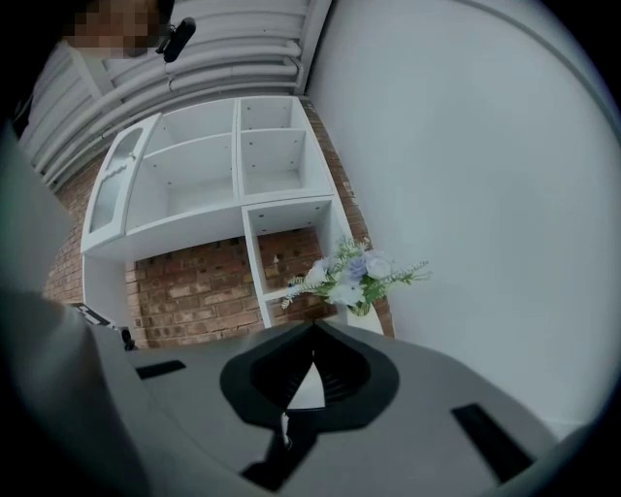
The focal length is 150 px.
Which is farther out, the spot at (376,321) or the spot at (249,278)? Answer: the spot at (249,278)
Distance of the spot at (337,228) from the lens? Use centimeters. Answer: 45.2 centimetres
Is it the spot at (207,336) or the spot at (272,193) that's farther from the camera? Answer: the spot at (207,336)
